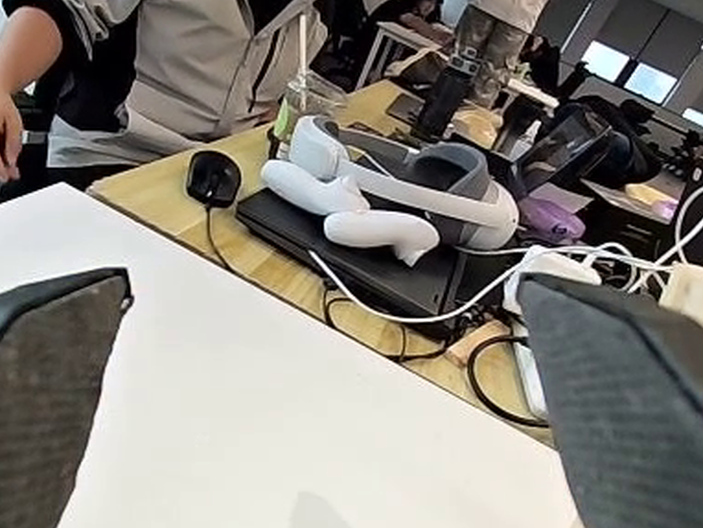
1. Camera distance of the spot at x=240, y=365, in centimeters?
38.8 centimeters
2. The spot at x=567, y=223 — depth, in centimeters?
99.1 centimeters
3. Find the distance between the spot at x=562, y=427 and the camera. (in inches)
3.3 inches
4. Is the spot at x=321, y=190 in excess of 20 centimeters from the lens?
Yes
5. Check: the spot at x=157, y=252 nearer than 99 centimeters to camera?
Yes
